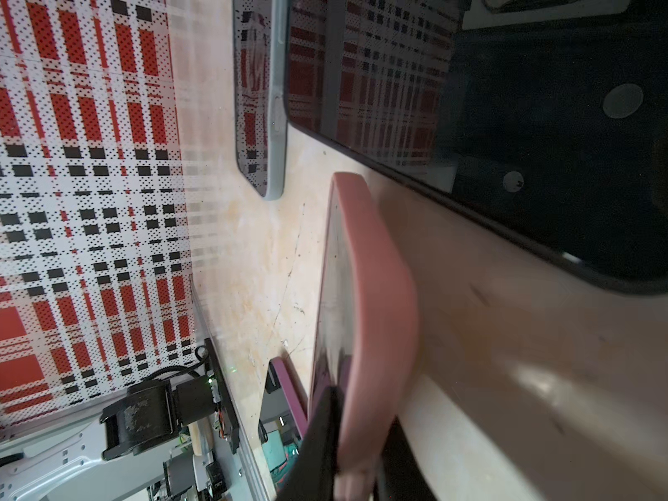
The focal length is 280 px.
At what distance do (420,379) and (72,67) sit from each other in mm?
688

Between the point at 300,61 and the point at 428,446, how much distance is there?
157 mm

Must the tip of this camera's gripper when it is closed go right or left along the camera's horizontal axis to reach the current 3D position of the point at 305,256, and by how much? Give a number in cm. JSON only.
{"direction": "left", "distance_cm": 2.1}

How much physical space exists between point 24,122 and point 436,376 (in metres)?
0.708

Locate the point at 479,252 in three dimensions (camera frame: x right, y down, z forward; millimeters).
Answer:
(41, 1, 77)

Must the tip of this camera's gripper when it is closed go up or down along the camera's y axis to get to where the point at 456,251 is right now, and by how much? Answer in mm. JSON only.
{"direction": "up", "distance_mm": 48}

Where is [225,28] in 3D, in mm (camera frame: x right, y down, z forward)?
(-90, -174, 237)

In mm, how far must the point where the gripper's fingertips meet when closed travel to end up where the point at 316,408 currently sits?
17

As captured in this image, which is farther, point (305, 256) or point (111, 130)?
point (111, 130)

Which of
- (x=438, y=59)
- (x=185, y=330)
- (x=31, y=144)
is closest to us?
(x=438, y=59)

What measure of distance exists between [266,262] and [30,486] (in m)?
0.531

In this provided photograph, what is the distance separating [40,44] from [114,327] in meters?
0.526

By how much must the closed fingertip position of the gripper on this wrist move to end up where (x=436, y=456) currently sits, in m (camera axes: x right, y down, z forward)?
(0.034, 0.023, 0.009)

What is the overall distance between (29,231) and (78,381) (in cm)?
35.5

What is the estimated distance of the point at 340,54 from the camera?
101mm

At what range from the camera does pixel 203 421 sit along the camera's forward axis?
2.430 feet

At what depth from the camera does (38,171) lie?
1.705ft

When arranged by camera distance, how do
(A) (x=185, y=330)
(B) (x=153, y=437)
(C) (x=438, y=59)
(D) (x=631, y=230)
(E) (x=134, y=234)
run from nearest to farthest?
(D) (x=631, y=230) < (C) (x=438, y=59) < (B) (x=153, y=437) < (E) (x=134, y=234) < (A) (x=185, y=330)

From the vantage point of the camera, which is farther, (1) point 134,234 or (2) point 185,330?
(2) point 185,330

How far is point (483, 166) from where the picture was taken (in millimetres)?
66

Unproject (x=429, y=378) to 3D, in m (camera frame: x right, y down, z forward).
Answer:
(0.035, 0.043, 0.100)

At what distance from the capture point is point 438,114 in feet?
0.240

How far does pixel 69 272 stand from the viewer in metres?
0.604

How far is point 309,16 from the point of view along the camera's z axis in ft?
0.368

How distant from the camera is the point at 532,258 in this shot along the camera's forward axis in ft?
0.218

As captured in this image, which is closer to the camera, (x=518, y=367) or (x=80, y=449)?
(x=518, y=367)

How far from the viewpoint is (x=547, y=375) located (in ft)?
0.221
